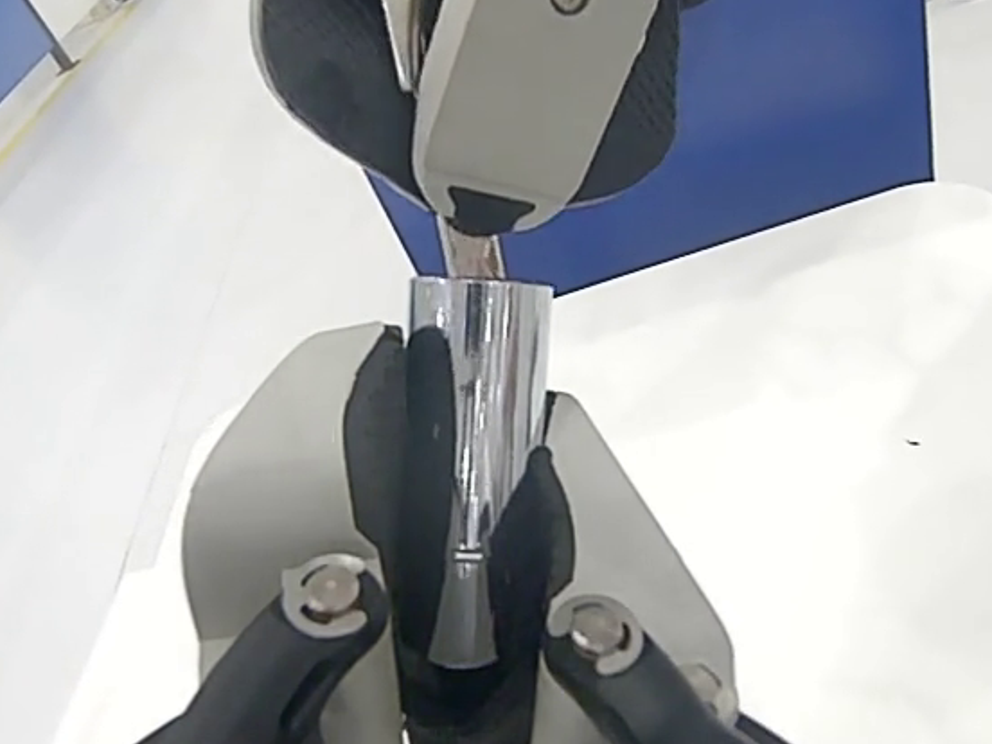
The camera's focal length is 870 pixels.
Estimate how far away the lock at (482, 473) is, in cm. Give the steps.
True size ≈ 4.9 cm
Edges: (482, 277), (482, 664)
Size in the image = 664 - 277 = 387 px
Distance = focal length * true size / size in the image = 870 * 4.9 / 387 = 11.0 cm
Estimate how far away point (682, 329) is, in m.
0.560
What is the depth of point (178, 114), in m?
3.480
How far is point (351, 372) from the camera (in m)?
0.112
